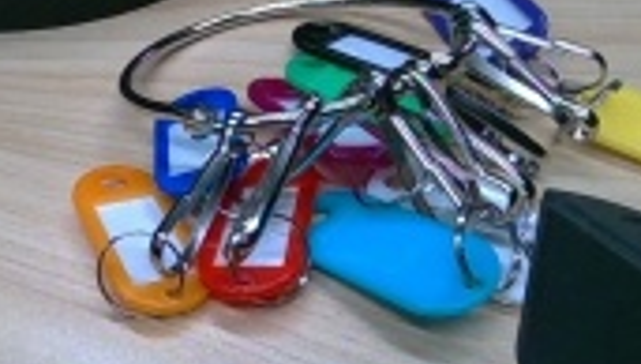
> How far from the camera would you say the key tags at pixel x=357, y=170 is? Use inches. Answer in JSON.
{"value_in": 7.2}
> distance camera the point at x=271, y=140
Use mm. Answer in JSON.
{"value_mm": 175}
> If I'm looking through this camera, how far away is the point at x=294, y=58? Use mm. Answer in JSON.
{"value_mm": 219}
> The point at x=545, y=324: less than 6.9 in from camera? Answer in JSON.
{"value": true}
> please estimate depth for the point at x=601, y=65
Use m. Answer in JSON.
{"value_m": 0.209}
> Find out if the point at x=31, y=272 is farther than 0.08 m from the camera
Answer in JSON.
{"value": true}
